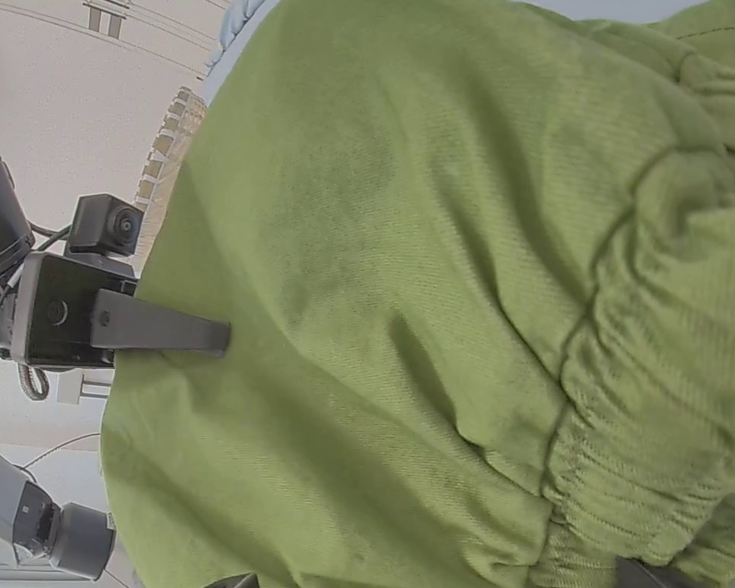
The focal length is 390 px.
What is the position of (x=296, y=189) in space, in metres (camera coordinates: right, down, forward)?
(-0.026, -0.038, 0.146)

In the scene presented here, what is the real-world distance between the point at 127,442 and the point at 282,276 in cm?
12.1

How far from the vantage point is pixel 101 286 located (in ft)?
0.641

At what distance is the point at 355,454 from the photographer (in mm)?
115

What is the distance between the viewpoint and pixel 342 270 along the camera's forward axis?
128 mm

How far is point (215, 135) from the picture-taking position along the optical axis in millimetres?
188

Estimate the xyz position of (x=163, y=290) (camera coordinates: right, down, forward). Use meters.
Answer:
(-0.101, -0.005, 0.189)

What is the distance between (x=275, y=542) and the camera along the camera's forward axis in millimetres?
120

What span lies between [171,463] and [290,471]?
0.075m

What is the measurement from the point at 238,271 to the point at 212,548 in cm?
11.3

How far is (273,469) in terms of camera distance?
0.122 metres

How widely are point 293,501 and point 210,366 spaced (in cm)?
7.6

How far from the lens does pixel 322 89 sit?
146mm

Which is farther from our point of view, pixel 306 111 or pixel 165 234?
pixel 165 234

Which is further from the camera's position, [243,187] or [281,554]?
[243,187]

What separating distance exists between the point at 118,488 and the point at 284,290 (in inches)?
5.07

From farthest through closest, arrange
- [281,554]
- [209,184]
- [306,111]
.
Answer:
[209,184] > [306,111] > [281,554]

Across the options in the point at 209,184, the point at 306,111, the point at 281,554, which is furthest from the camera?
the point at 209,184

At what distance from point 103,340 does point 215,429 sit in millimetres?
88

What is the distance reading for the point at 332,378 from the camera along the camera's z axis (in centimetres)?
13.0

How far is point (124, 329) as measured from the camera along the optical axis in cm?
17.7

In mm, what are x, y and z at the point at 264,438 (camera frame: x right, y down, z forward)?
(-37, 49, 130)
